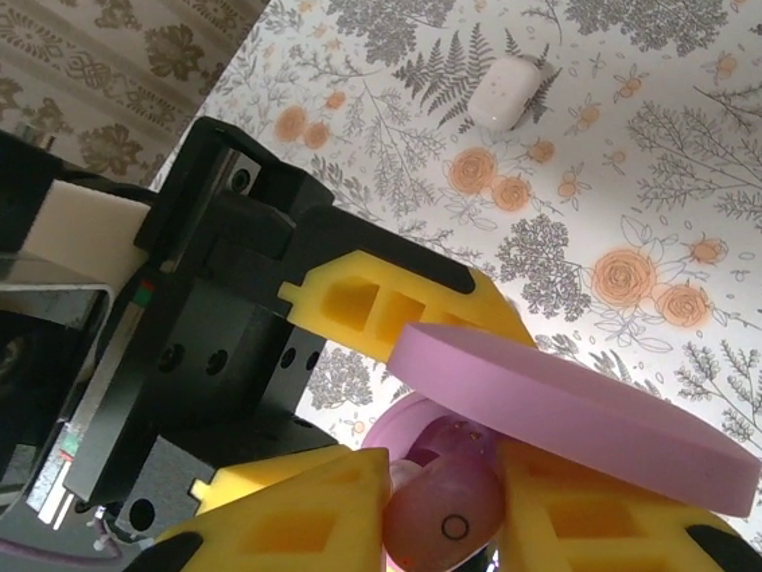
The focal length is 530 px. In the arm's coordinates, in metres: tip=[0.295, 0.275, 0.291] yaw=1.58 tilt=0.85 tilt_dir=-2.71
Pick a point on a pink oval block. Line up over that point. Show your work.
Pink oval block: at (533, 397)
Where the gripper would land: (441, 470)
Error right in the picture ~ 0.024 m
Error up in the picture ~ 0.011 m
Picture right, in the arm's axes = (cos(yaw), sin(yaw)) = (cos(1.58), sin(1.58)) = (-0.009, 1.000)
Picture up, in the arm's axes = (-sin(yaw), cos(yaw)) = (-1.000, -0.009)
Move = error right * picture right + error up * picture up = 0.024 * (-0.009, 1.000) + 0.011 * (-1.000, -0.009) = (-0.011, 0.024) m
New position = tip + move = (0.295, 0.275) + (-0.011, 0.024) = (0.284, 0.299) m
Distance to move = sqrt((-0.011)**2 + 0.024**2) = 0.026 m
Already lined up (within 0.02 m)? 0.026 >= 0.02, so no
